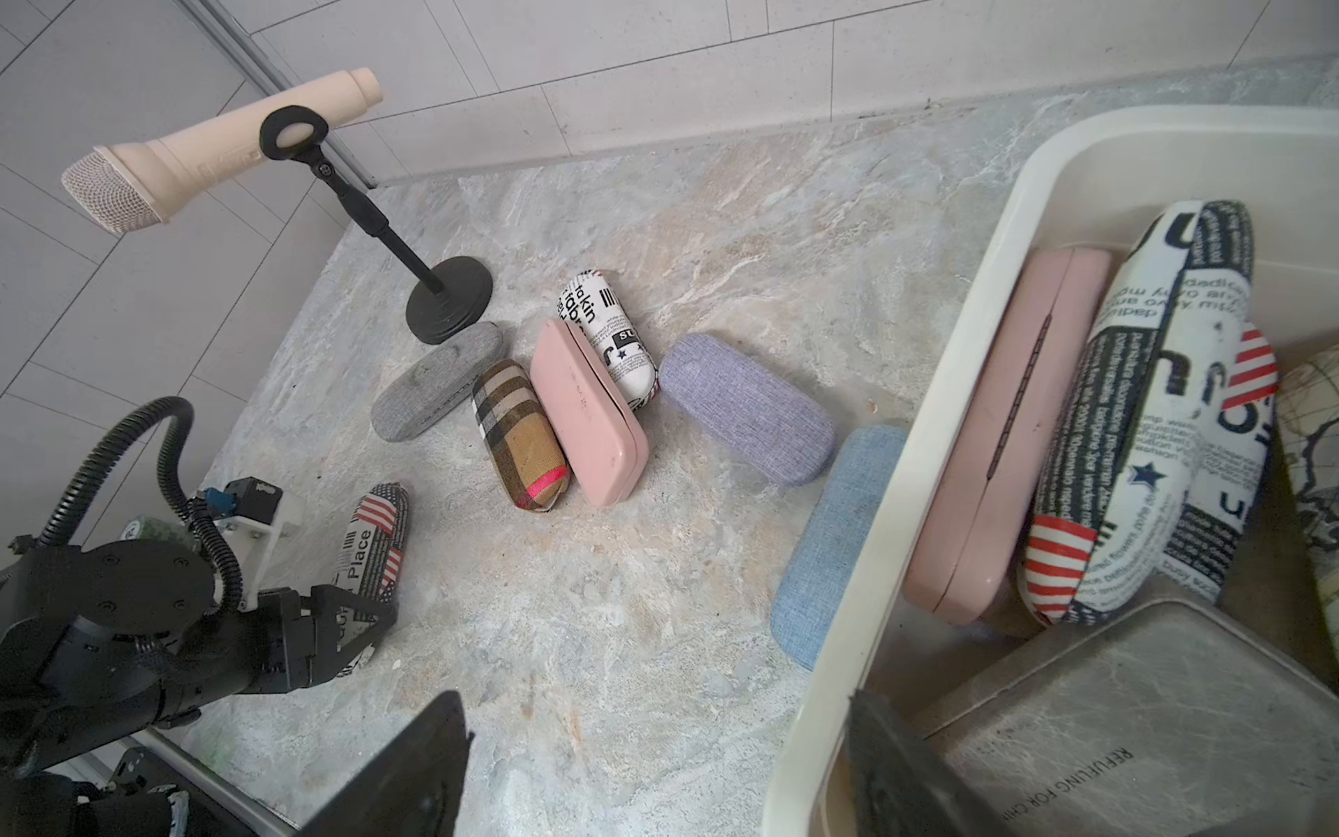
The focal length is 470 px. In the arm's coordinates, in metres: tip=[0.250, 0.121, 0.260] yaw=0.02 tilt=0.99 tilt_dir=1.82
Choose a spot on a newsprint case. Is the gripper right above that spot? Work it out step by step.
Newsprint case: pixel (609, 337)
Going straight down, the gripper lands at: (774, 712)
Gap right in the picture ≈ -0.110 m
Gap up in the picture ≈ 0.280 m
Picture right, in the arm's axes = (cos(yaw), sin(yaw)) = (cos(0.02), sin(0.02)) = (1.000, 0.020)
Picture up, in the arm's axes = (-sin(yaw), cos(yaw)) = (-0.020, 1.000)
Move = gap right × picture right + gap up × picture up = -0.110 × (1.000, 0.020) + 0.280 × (-0.020, 1.000) = (-0.116, 0.278) m
Target = tip + move = (0.250, 0.121) + (-0.116, 0.278) = (0.134, 0.399) m
Distance to move = √((-0.116)² + 0.278²) = 0.301 m
Lined up (within 0.02 m)? 0.301 ≥ 0.02, so no
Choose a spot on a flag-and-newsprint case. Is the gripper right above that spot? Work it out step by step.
Flag-and-newsprint case: pixel (1160, 405)
Going straight down, the gripper lands at: (774, 712)
Gap right in the picture ≈ 0.153 m
Gap up in the picture ≈ 0.085 m
Picture right, in the arm's axes = (cos(yaw), sin(yaw)) = (cos(0.02), sin(0.02)) = (1.000, 0.020)
Picture up, in the arm's axes = (-sin(yaw), cos(yaw)) = (-0.020, 1.000)
Move = gap right × picture right + gap up × picture up = 0.153 × (1.000, 0.020) + 0.085 × (-0.020, 1.000) = (0.151, 0.088) m
Target = tip + move = (0.250, 0.121) + (0.151, 0.088) = (0.401, 0.209) m
Distance to move = √(0.151² + 0.088²) = 0.175 m
Lined up (within 0.02 m)? 0.175 ≥ 0.02, so no
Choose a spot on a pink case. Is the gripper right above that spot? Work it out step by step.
Pink case: pixel (1008, 450)
Going straight down, the gripper lands at: (774, 712)
Gap right in the picture ≈ 0.116 m
Gap up in the picture ≈ 0.087 m
Picture right, in the arm's axes = (cos(yaw), sin(yaw)) = (cos(0.02), sin(0.02)) = (1.000, 0.020)
Picture up, in the arm's axes = (-sin(yaw), cos(yaw)) = (-0.020, 1.000)
Move = gap right × picture right + gap up × picture up = 0.116 × (1.000, 0.020) + 0.087 × (-0.020, 1.000) = (0.114, 0.089) m
Target = tip + move = (0.250, 0.121) + (0.114, 0.089) = (0.364, 0.210) m
Distance to move = √(0.114² + 0.089²) = 0.145 m
Lined up (within 0.02 m)? 0.145 ≥ 0.02, so no
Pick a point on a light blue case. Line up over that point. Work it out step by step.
Light blue case: pixel (833, 537)
Going straight down, the gripper lands at: (774, 712)
Gap right in the picture ≈ 0.052 m
Gap up in the picture ≈ 0.091 m
Picture right, in the arm's axes = (cos(yaw), sin(yaw)) = (cos(0.02), sin(0.02)) = (1.000, 0.020)
Picture up, in the arm's axes = (-sin(yaw), cos(yaw)) = (-0.020, 1.000)
Move = gap right × picture right + gap up × picture up = 0.052 × (1.000, 0.020) + 0.091 × (-0.020, 1.000) = (0.050, 0.092) m
Target = tip + move = (0.250, 0.121) + (0.050, 0.092) = (0.300, 0.213) m
Distance to move = √(0.050² + 0.092²) = 0.105 m
Already lined up (within 0.02 m)? 0.105 ≥ 0.02, so no
